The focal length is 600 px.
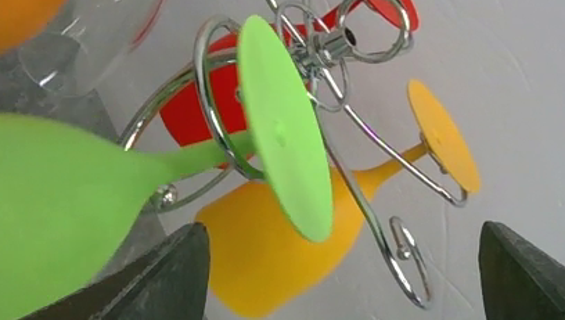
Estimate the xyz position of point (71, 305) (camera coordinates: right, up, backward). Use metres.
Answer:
(-0.033, -0.023, -0.098)

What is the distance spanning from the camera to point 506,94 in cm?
49.3

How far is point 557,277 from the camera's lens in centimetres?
10.1

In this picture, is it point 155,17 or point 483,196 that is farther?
point 155,17

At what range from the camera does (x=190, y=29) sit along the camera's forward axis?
2.041 ft

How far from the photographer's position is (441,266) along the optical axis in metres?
0.55

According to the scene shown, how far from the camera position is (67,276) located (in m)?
0.23

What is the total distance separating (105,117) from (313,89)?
0.39 m

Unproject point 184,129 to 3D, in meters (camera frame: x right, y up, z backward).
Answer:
(-0.063, 0.020, -0.406)

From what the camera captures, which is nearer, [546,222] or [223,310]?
[546,222]

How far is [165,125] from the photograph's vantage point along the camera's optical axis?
1.356 ft

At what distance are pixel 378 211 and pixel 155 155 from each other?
14.01 inches

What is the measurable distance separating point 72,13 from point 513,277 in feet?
2.01

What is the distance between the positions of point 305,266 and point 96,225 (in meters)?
0.16

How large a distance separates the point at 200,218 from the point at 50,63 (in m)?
0.29

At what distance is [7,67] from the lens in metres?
0.55

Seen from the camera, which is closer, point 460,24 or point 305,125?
point 305,125

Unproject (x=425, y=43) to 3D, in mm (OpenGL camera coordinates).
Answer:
(127, 102, -517)

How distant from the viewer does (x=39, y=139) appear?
22.8 cm

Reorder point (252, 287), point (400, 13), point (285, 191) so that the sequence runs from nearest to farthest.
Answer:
point (285, 191) < point (400, 13) < point (252, 287)

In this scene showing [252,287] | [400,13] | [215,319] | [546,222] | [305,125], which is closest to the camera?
[305,125]

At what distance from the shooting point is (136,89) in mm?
664

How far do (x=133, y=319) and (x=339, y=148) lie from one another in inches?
18.92
